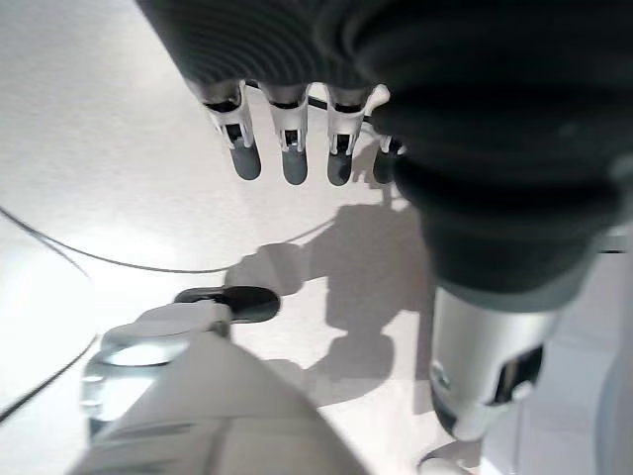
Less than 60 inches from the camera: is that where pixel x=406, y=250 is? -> Yes.
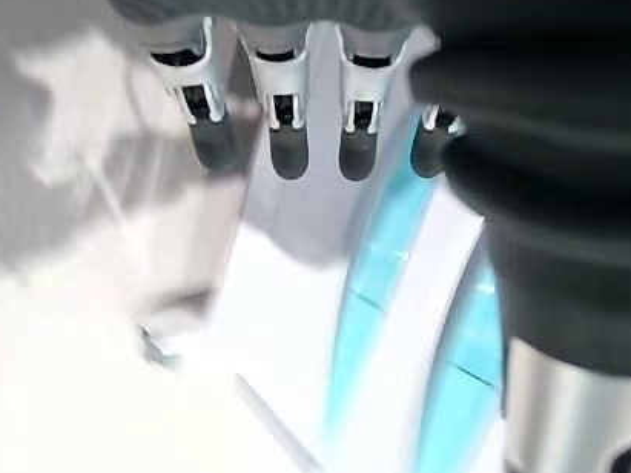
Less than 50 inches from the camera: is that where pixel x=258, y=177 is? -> Yes.
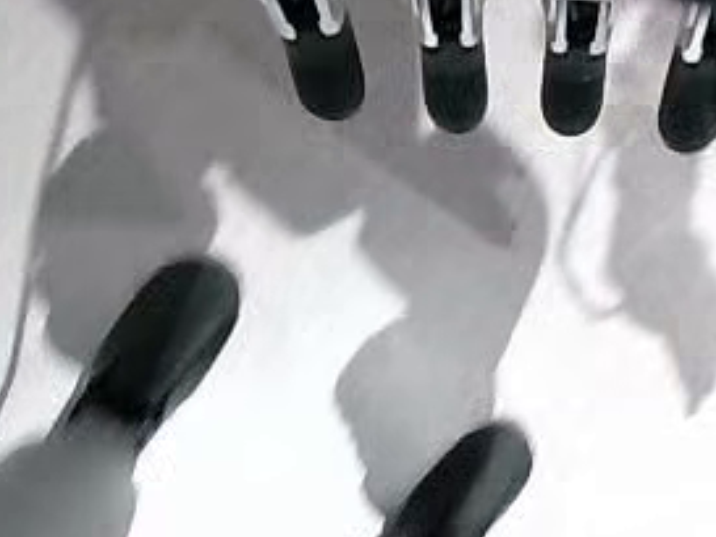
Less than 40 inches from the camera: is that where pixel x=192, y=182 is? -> Yes.
